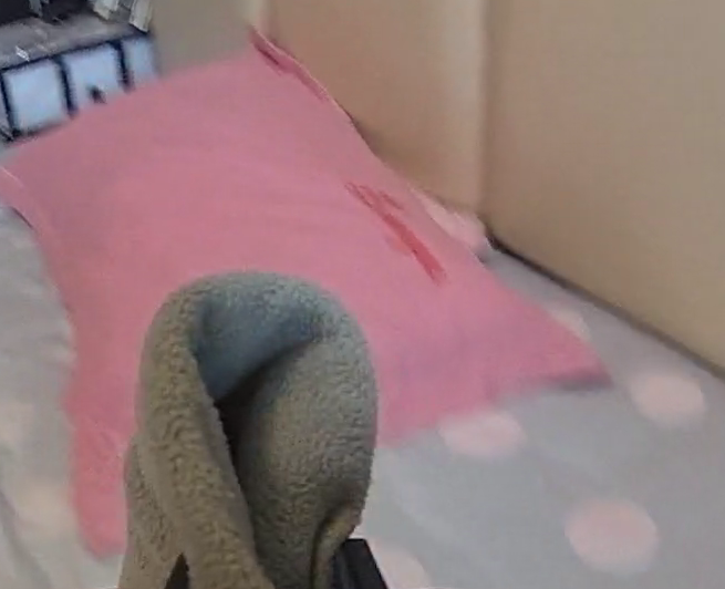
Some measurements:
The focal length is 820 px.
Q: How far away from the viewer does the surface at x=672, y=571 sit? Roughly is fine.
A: It's about 55 cm away.
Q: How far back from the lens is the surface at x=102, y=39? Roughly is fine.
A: 157 cm or so.
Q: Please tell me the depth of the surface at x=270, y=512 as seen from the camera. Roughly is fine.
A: 13 cm from the camera.
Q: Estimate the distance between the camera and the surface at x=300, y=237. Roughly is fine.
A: Somewhere near 77 cm.
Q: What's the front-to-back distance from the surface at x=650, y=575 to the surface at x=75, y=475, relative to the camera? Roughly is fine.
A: Just about 11 cm.
